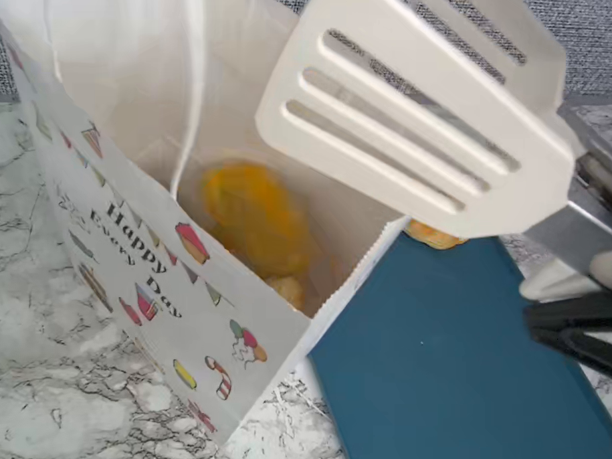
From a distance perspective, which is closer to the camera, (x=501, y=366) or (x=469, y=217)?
(x=469, y=217)

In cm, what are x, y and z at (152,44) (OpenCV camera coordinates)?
(-10.4, -11.5, 28.9)

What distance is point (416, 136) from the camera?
13.9 centimetres

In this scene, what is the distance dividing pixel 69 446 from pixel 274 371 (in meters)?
0.244

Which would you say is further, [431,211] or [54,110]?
[54,110]

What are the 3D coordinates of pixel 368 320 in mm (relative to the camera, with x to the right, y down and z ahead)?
(59, 86, 464)

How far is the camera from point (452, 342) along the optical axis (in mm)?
477

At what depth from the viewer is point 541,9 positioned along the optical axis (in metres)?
0.652

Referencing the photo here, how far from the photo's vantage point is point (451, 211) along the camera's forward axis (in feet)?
0.486

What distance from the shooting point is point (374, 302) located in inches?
18.73

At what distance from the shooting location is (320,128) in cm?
13.4

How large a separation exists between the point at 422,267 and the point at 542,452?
0.190 metres

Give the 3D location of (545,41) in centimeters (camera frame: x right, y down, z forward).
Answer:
(8.5, -6.4, 17.8)

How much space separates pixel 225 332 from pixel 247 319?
33 mm

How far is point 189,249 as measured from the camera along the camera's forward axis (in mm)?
188

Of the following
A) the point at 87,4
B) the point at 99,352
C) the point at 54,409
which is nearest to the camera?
the point at 87,4

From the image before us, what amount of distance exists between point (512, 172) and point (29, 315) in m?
0.404

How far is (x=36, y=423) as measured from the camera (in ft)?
1.113

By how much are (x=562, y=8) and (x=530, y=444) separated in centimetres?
52.5

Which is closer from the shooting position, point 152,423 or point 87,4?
point 87,4

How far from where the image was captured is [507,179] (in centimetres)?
13.8

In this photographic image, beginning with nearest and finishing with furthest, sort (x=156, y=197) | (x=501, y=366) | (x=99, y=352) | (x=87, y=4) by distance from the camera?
(x=156, y=197), (x=87, y=4), (x=99, y=352), (x=501, y=366)

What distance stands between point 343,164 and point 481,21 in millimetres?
86
